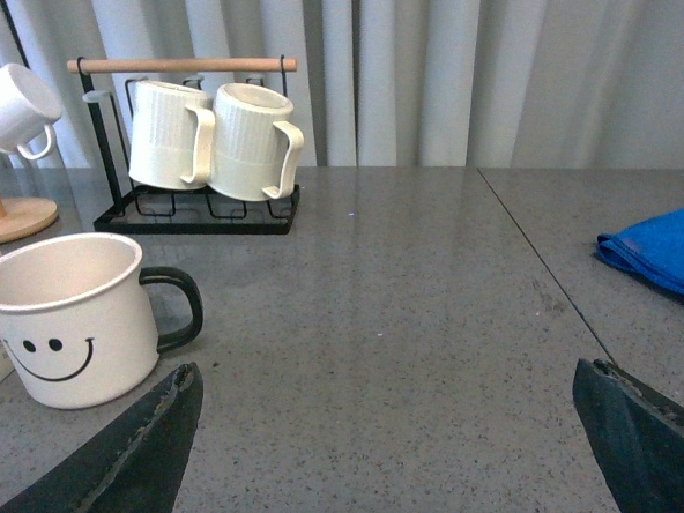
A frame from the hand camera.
Prompt: What's the straight distance from point (380, 499) over to the cup located at (64, 318) in cm? Roughly is fine. Format: JSON
Response: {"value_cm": 20}

Prompt: Locate the blue cloth and estimate the distance from the camera (cm). Format: JSON
Response: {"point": [659, 252], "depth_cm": 42}

